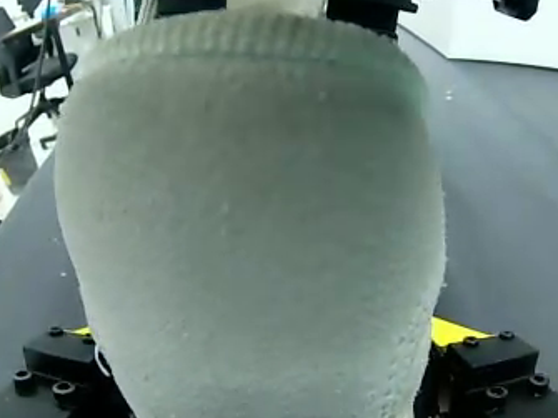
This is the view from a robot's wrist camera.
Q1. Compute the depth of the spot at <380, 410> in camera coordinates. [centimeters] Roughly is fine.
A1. 6 centimeters

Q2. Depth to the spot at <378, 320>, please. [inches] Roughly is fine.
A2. 2 inches

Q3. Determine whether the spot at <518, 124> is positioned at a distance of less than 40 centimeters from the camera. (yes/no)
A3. yes

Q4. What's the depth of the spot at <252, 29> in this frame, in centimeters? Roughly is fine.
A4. 4 centimeters

